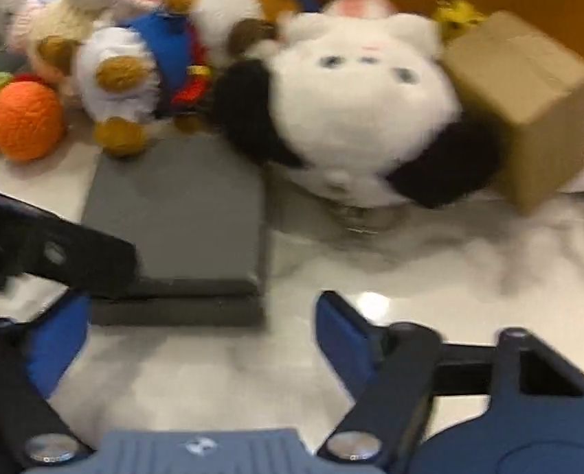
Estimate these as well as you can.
the spot at (528, 313) camera range (millimeters)	208
the spot at (246, 325) camera range (millimeters)	209
the spot at (444, 375) camera range (millimeters)	91
the spot at (97, 53) camera range (millimeters)	202
the spot at (429, 155) camera range (millimeters)	201
the spot at (170, 229) camera range (millimeters)	198
real distance the spot at (246, 325) to the spot at (429, 155) (millimeters)	101
